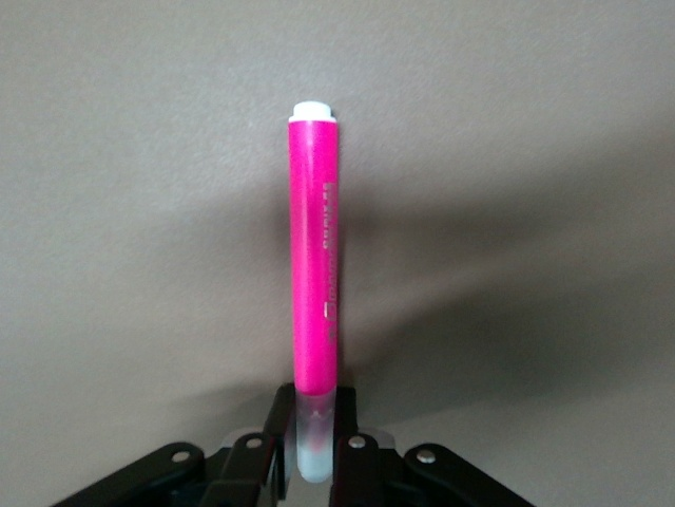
Operator: The pink marker at x=312, y=126 width?
Robot: 1.4 centimeters
Operator: How big is the pink marker at x=312, y=126 along its longest side?
Robot: 13.0 centimeters
